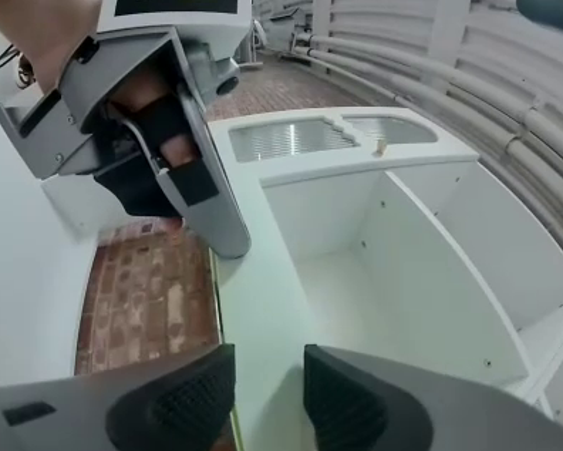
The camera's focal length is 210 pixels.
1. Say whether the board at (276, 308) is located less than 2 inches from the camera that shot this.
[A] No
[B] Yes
[A] No
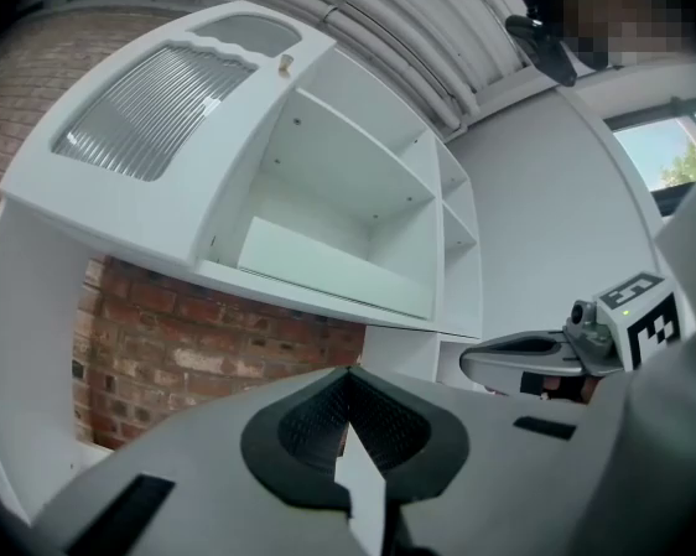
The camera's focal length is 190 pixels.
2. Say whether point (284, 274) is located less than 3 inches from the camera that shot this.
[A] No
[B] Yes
[A] No
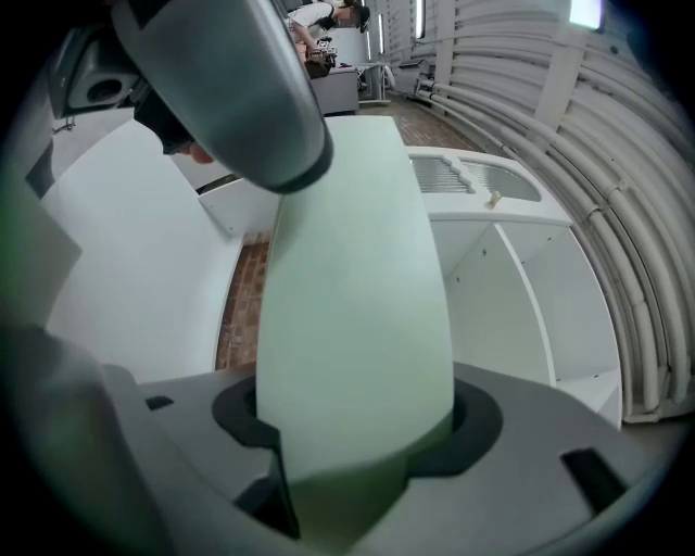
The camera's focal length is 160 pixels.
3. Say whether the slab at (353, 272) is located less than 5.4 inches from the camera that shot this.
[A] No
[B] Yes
[B] Yes
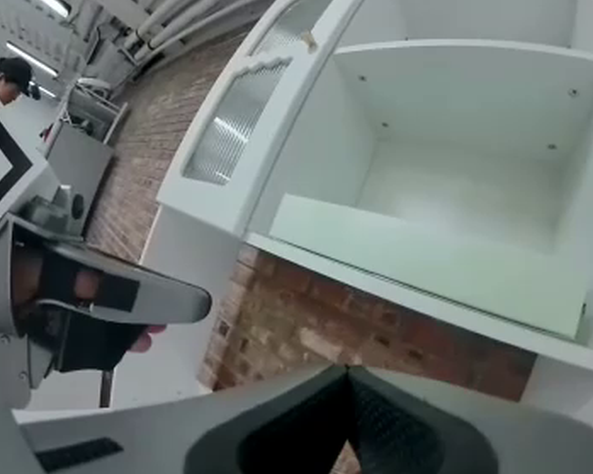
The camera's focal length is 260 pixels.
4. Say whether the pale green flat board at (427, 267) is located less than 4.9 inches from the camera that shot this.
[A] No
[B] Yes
[A] No
